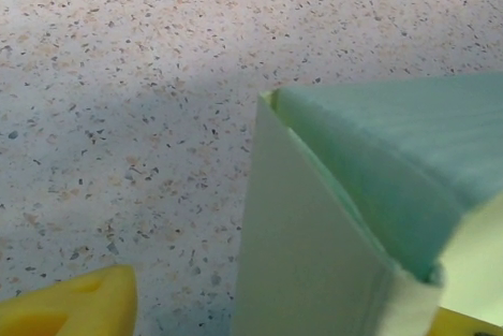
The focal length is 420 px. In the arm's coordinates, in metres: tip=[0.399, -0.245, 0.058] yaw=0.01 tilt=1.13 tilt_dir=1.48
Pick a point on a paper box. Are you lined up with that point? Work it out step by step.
Paper box: at (399, 194)
Where the gripper would land if it went straight down: (213, 288)
Error right in the image ≈ 0.011 m
Error up in the image ≈ -0.005 m (measured parallel to the ground, though from here the point appears above the landing spot)
Image right, in the arm's axes = (cos(yaw), sin(yaw)) = (cos(0.01), sin(0.01)) = (1.000, 0.010)
Image up, in the arm's axes = (-sin(yaw), cos(yaw)) = (-0.010, 1.000)
Move = error right · image right + error up · image up = 0.011 · (1.000, 0.010) + (-0.005) · (-0.010, 1.000) = (0.011, -0.005) m
New position = tip + move = (0.399, -0.245) + (0.011, -0.005) = (0.410, -0.250) m
Distance to move = √(0.011² + (-0.005)²) = 0.012 m
Lined up (within 0.02 m)? 0.012 < 0.02, so yes
